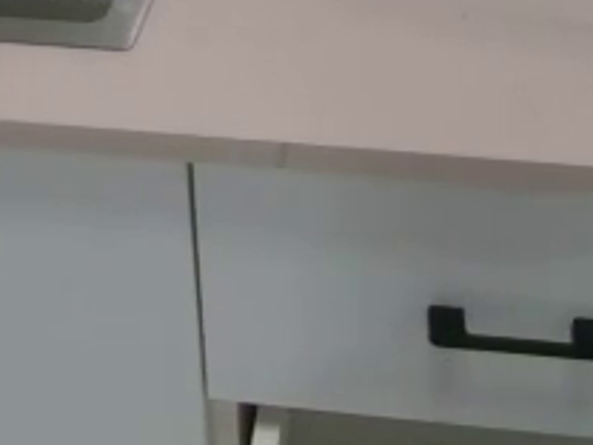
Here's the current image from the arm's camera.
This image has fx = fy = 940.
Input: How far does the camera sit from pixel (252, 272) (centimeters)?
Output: 52.5 centimeters.
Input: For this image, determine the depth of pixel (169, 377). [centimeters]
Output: Around 59.5 centimeters.
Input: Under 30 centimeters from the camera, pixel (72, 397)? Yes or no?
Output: no
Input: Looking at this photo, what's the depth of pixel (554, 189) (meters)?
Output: 0.446 meters, roughly.
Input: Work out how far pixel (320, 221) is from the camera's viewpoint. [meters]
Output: It's 0.492 meters away.
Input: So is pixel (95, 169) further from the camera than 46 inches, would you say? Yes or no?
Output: no
